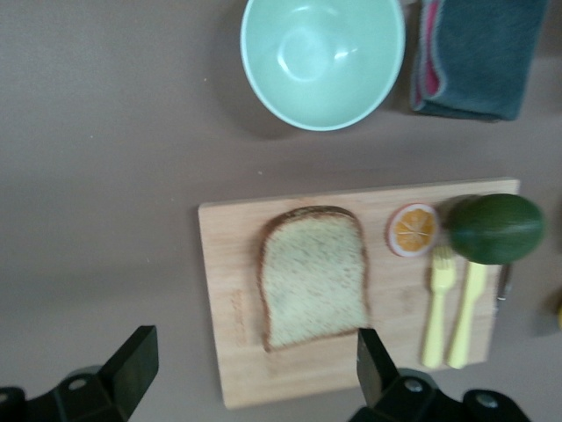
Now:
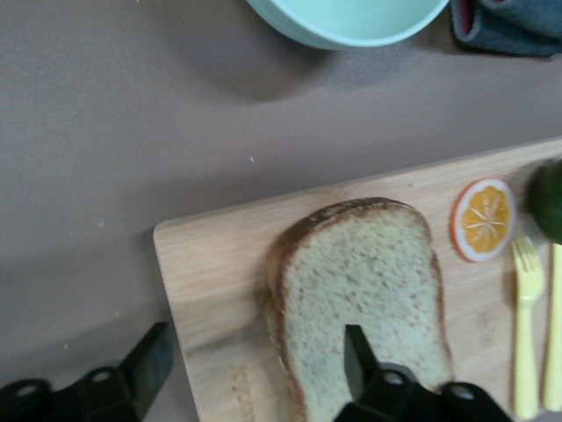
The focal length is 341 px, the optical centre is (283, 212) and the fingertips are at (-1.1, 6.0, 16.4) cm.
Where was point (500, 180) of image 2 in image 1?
[429, 205]
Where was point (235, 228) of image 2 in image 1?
[244, 212]
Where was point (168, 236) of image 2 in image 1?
[206, 212]
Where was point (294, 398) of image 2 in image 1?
[263, 312]
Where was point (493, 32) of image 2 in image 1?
[436, 107]
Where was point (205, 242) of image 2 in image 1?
[226, 218]
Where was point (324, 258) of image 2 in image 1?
[290, 238]
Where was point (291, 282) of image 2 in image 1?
[269, 248]
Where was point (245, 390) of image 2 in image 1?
[238, 303]
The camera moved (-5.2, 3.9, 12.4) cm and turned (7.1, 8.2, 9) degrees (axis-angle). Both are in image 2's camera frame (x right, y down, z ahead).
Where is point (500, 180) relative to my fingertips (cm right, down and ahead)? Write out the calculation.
Same point in image 1: (429, 205)
Lens distortion: small
Corrected for the turn = (429, 205) rotated by (-7.1, -8.2, -9) degrees = (375, 229)
Shift in x = 375 - 500 = -125 px
Pixels from centre = 375 - 283 = 92 px
Depth = (focal length × move right - pixels from centre × move ahead) / shift = (341 × (-5.2) - 92 × 12.4) / (-125) = (-1773.2 - 1140.8) / (-125) = -2914 / (-125) = 23.3 cm
Right of the camera ≈ 15.1 cm
Down from the camera ≈ -2.2 cm
Offset = (right, down, depth) - fingertips = (15.1, -2.2, 23.3) - (-1.1, 6.0, 16.4) = (16.2, -8.2, 6.9) cm
Is that point where the fingertips would close? no
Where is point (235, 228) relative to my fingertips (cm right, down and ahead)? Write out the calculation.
Same point in image 1: (244, 212)
Lens distortion: small
Corrected for the turn = (244, 212) rotated by (-7.1, -8.2, -9) degrees = (197, 265)
Shift in x = 197 - 235 = -38 px
Pixels from centre = 197 - 283 = -86 px
Depth = (focal length × move right - pixels from centre × move ahead) / shift = (341 × (-5.2) - (-86) × 12.4) / (-38) = (-1773.2 - (-1066.4)) / (-38) = -706.8 / (-38) = 18.6 cm
Right of the camera = (x - centre x) × depth / focal length = (235 - 283) × 18.6 / 341 = -2.6 cm
Down from the camera = (y - centre y) × depth / focal length = (228 - 212) × 18.6 / 341 = 0.9 cm
Offset = (right, down, depth) - fingertips = (-2.6, 0.9, 18.6) - (-1.1, 6.0, 16.4) = (-1.5, -5.1, 2.2) cm
Is that point where the fingertips would close? no
